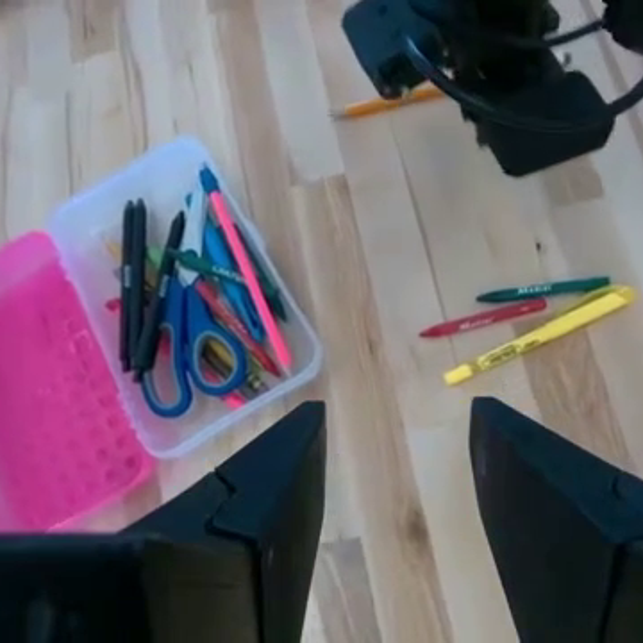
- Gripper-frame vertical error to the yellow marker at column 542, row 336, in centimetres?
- 8.1cm down
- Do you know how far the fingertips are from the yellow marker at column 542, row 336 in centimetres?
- 29.9cm
